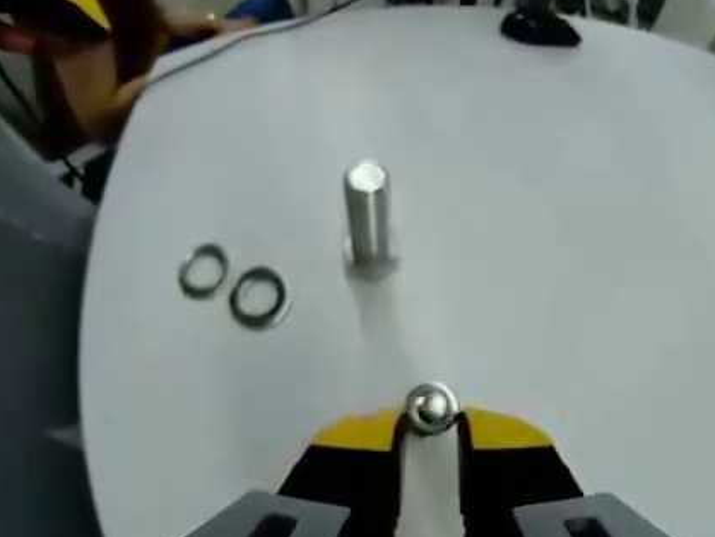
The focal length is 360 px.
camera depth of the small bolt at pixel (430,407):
13 centimetres
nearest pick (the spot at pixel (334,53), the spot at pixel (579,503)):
the spot at pixel (579,503)
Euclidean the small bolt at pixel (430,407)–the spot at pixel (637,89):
42 centimetres
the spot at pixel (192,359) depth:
18 centimetres
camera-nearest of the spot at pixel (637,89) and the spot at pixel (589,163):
the spot at pixel (589,163)
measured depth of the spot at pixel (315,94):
28 centimetres
